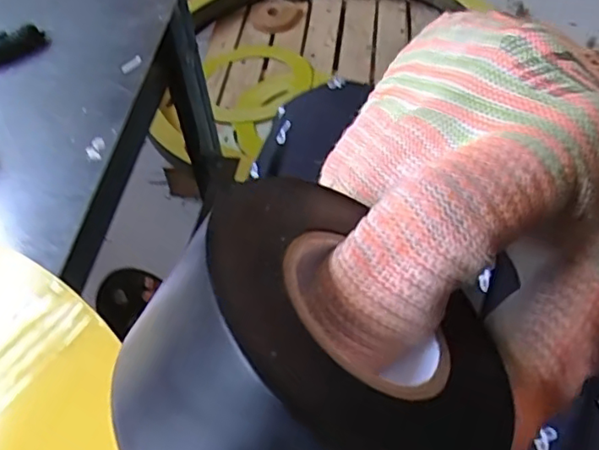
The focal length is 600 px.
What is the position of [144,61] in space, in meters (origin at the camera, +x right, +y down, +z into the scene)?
(-0.136, -0.143, 0.514)

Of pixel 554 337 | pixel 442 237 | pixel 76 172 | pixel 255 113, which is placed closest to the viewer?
pixel 442 237

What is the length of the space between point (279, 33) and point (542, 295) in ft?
5.353

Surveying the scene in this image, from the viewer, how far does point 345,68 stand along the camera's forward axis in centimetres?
160.8

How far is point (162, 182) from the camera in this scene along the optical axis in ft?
4.658

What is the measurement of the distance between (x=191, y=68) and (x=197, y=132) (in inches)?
3.89

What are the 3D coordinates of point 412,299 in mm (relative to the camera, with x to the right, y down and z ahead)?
(20, 13, 108)

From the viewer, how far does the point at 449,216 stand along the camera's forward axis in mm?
104

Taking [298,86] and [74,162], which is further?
[298,86]

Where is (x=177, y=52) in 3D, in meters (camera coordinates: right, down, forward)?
(-0.174, -0.247, 0.841)

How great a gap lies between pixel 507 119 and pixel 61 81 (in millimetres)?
460

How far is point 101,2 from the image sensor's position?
1.893 feet

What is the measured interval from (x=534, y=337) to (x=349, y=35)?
1.569 meters

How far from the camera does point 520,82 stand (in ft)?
0.425

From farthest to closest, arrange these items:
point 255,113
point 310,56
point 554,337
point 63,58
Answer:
point 310,56
point 255,113
point 63,58
point 554,337

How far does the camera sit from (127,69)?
1.655 feet

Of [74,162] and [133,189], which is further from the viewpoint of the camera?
[133,189]

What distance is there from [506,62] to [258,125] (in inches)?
51.65

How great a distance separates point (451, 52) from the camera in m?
0.148

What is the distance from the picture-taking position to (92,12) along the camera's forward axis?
0.568 m

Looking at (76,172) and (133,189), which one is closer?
(76,172)

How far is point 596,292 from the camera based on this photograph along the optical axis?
13.9cm

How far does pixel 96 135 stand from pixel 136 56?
4.15 inches
